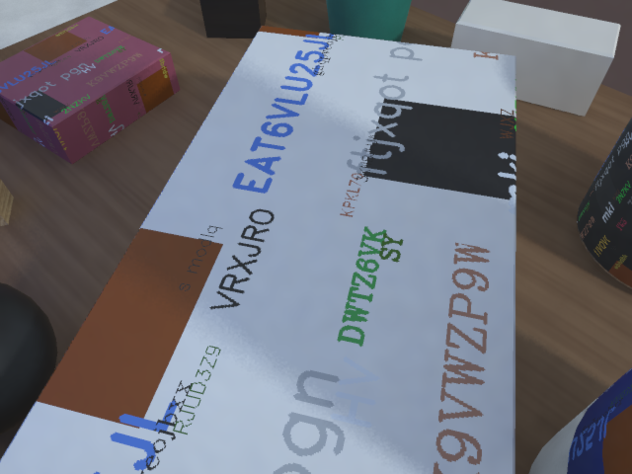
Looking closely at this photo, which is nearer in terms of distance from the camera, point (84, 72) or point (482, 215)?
point (482, 215)

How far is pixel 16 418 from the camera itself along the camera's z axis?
168 millimetres

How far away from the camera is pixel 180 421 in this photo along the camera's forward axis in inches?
4.89

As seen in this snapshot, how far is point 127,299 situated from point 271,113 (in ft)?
0.306

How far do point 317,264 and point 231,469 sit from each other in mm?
62

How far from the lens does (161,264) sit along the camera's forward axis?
154 mm

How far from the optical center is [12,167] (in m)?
0.275

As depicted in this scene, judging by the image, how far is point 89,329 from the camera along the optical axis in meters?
0.140

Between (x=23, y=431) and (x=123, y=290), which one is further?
(x=123, y=290)

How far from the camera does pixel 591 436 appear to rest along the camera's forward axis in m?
0.130

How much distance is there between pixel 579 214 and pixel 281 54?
0.517ft

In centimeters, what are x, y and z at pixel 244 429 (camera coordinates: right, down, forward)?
(-1.8, 4.7, 12.3)

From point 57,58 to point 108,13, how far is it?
0.108m

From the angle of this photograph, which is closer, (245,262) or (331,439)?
(331,439)

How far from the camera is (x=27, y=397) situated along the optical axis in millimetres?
167

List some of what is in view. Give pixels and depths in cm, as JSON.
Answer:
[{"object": "box", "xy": [83, 87], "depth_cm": 27.4}]

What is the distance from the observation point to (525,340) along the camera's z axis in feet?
0.678

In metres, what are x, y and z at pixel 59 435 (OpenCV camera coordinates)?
(-0.062, 0.048, 0.122)
